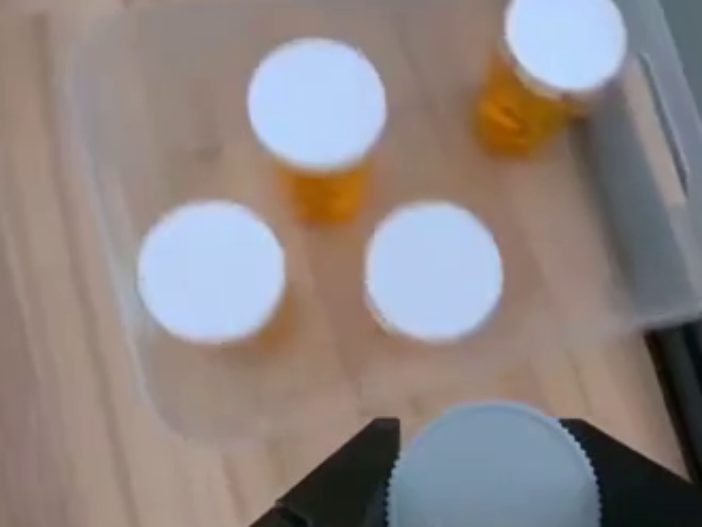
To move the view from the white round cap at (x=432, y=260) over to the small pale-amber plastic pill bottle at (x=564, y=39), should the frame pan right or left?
right
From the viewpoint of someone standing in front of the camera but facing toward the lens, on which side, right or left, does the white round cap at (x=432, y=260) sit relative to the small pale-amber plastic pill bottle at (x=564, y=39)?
right
